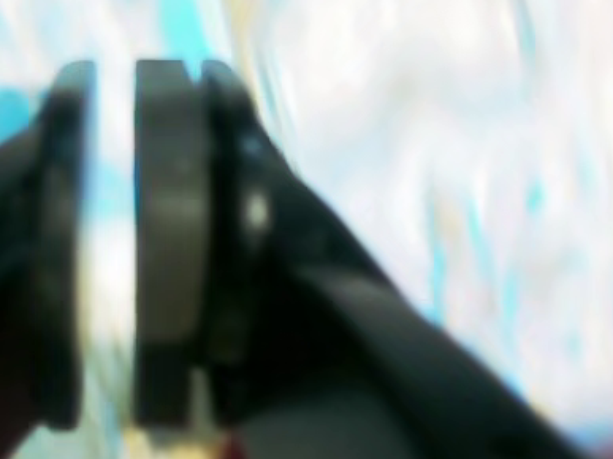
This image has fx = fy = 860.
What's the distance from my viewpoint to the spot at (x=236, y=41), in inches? The spot at (x=236, y=41) has a depth from the camera of 8 inches.
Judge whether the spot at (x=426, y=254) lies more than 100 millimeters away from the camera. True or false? true
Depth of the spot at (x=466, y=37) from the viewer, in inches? The distance between the lens and the spot at (x=466, y=37) is 9 inches.
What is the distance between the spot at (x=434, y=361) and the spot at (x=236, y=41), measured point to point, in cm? The vector from the spot at (x=434, y=361) to the spot at (x=236, y=41) has a length of 14 centimeters.
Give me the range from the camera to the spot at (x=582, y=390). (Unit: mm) The spot at (x=582, y=390) has a depth from the camera of 230 millimeters.
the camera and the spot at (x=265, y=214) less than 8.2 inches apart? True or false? true
